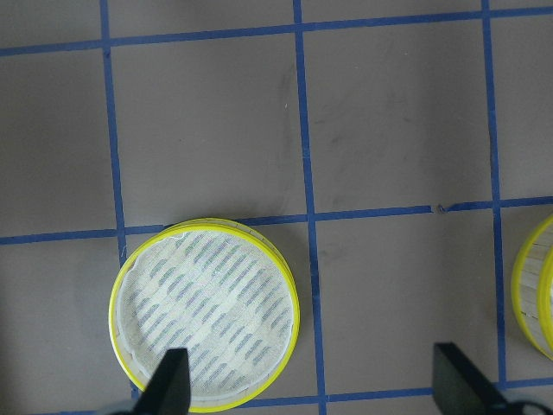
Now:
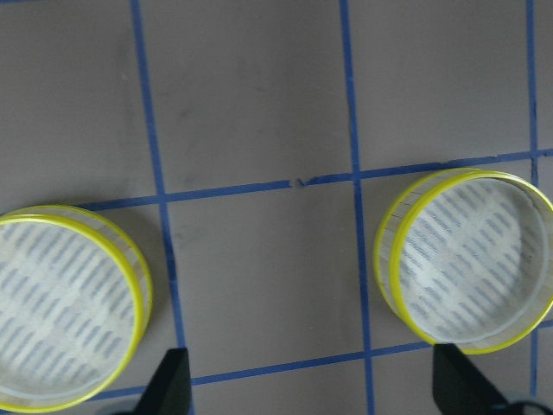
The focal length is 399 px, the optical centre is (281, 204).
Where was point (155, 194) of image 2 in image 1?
[305, 212]
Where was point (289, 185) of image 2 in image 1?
[431, 210]
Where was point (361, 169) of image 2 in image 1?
[501, 197]
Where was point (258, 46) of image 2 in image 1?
[408, 81]
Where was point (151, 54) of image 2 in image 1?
[312, 88]
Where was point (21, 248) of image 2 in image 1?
[189, 255]
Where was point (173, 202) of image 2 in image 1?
[321, 221]
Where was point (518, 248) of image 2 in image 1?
out of view
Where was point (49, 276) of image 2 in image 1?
[212, 283]
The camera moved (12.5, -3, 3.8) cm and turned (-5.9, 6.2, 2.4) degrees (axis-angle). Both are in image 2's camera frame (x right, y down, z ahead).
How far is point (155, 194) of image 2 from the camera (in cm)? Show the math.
In image 1: (305, 212)
Lens distortion: small
Without the rotation = (305, 212) rotated by (5.9, -6.2, -2.4) degrees = (261, 171)
Disparity in x = 261 - 155 = 106 px
Pixels from centre = 261 - 281 = -20 px
Depth = (focal length * move right - pixels from centre * move ahead) / disparity = (399 * 12.5 - (-20) * 3.8) / 106 = (4987.5 - (-76)) / 106 = 5063.5 / 106 = 47.8 cm
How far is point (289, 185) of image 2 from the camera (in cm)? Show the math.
In image 1: (431, 210)
Lens distortion: small
Without the rotation = (431, 210) rotated by (5.9, -6.2, -2.4) degrees = (383, 164)
Disparity in x = 383 - 289 = 94 px
Pixels from centre = 383 - 281 = 102 px
Depth = (focal length * move right - pixels from centre * move ahead) / disparity = (399 * 12.5 - 102 * 3.8) / 94 = (4987.5 - 387.6) / 94 = 4599.9 / 94 = 48.9 cm
